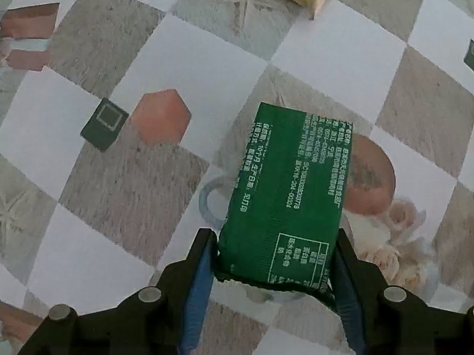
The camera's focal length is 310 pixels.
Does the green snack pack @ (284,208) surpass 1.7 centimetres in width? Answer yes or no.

Yes

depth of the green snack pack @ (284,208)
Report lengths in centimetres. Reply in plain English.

The z-distance from the camera to the green snack pack @ (284,208) is 11.3 centimetres.

